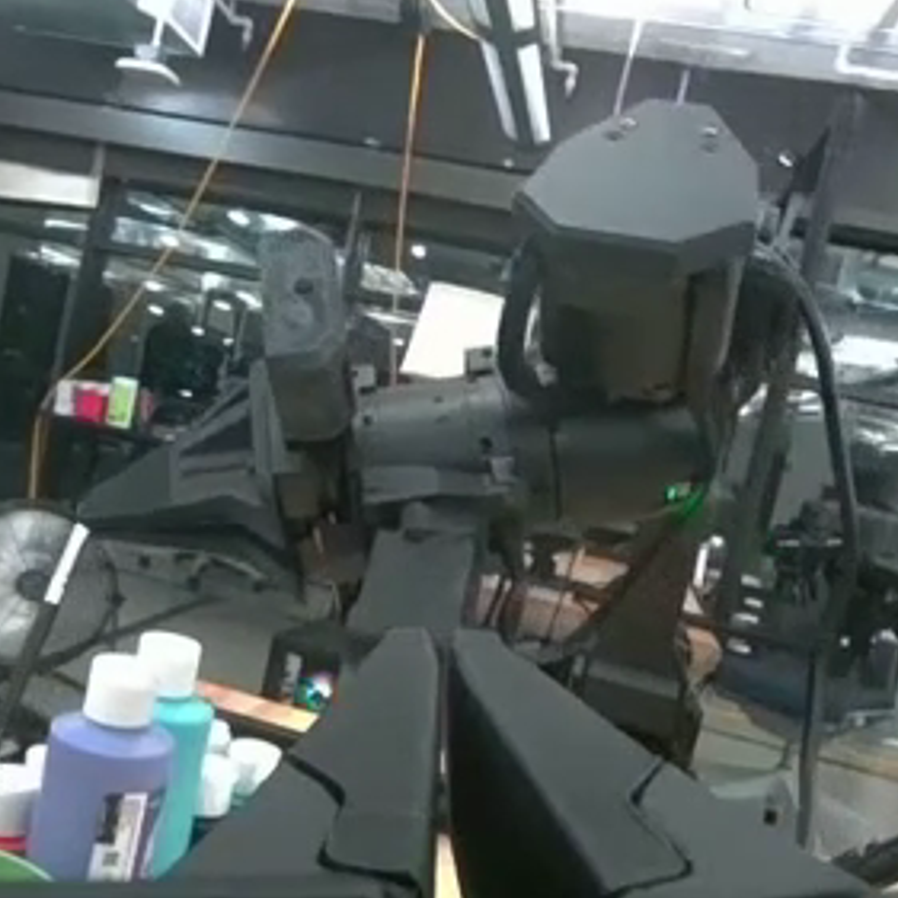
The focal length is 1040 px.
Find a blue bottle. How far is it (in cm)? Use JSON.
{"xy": [97, 806], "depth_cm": 39.6}
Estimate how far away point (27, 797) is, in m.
0.42
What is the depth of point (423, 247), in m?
4.34
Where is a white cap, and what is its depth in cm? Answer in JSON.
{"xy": [119, 682], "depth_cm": 41.6}
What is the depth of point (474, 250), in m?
4.30
